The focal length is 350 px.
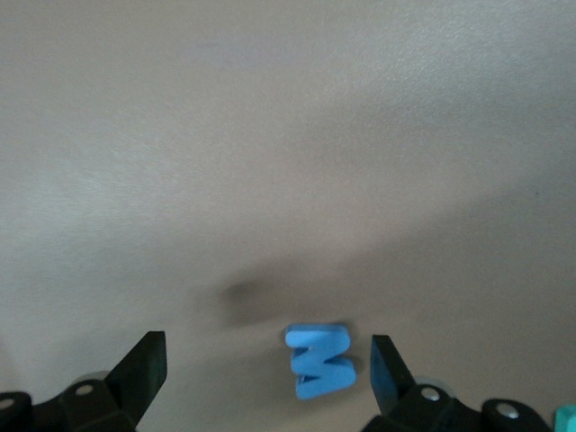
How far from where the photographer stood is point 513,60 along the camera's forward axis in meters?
0.152

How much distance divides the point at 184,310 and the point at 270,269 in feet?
0.166

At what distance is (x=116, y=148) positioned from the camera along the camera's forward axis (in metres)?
0.166

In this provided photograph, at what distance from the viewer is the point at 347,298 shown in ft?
0.574

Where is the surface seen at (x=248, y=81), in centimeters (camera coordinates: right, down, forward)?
(-1.9, -6.3, 15.8)

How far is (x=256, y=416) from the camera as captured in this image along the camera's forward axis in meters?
0.189

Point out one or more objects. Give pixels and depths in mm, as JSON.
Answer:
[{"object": "small blue letter", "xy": [319, 361], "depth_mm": 175}]

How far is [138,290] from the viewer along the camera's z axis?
17.8 centimetres

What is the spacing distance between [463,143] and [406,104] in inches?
1.25

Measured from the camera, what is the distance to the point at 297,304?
0.177 meters

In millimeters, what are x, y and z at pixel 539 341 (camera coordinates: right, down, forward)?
(126, 62, 175)

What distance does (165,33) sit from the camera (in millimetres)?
156

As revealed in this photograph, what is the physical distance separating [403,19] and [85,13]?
5.57 inches

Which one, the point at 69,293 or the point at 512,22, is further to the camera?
the point at 69,293

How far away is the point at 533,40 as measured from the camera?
0.150 meters

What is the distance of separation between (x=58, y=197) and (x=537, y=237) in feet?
0.769

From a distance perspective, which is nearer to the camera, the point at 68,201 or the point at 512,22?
the point at 512,22
